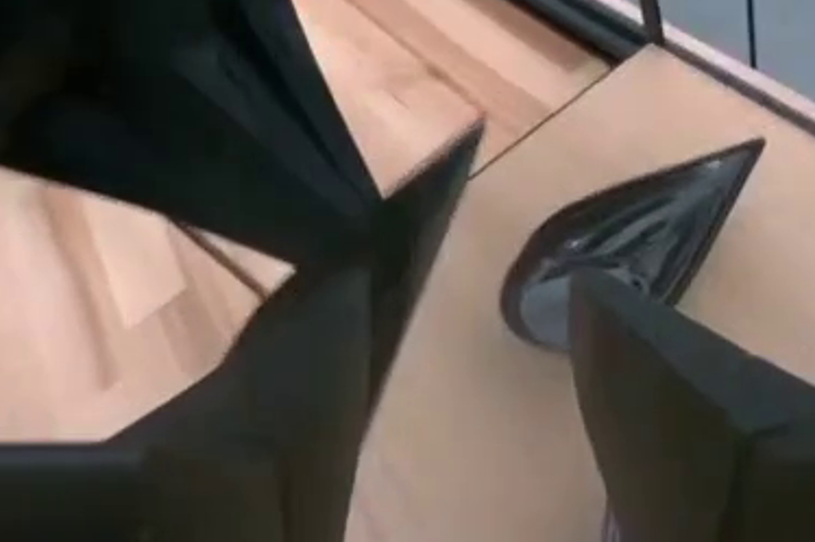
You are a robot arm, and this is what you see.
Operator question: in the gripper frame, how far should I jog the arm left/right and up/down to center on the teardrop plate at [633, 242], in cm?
right by 6.4 and down by 4.8
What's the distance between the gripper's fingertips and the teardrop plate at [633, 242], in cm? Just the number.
14.4
